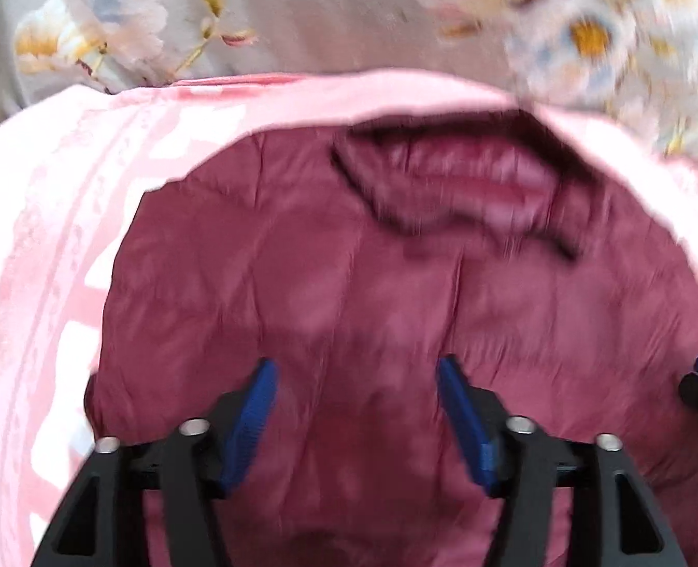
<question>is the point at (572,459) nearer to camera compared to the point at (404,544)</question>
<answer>yes</answer>
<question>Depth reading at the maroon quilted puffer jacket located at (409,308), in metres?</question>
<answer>0.176</answer>
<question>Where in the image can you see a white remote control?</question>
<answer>not in view</answer>
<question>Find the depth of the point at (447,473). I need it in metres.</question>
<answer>0.124</answer>
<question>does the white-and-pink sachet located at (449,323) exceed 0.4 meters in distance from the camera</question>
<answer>white-and-pink sachet not visible</answer>
